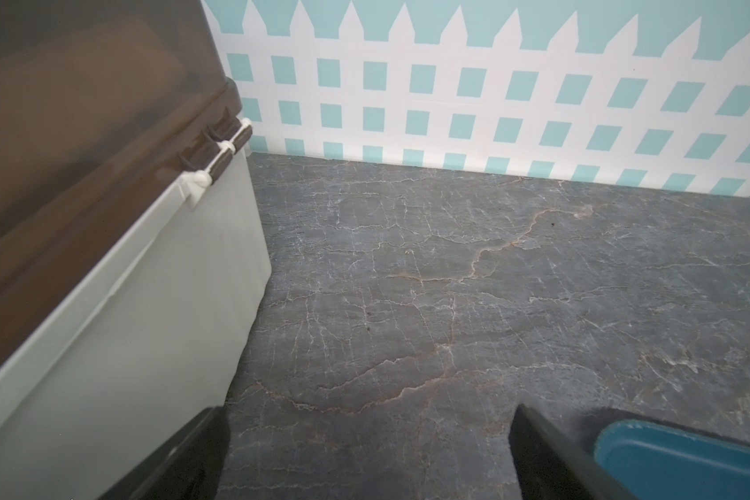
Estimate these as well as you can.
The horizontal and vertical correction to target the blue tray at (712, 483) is nineteen centimetres to the right and nine centimetres down.
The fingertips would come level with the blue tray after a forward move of three centimetres.
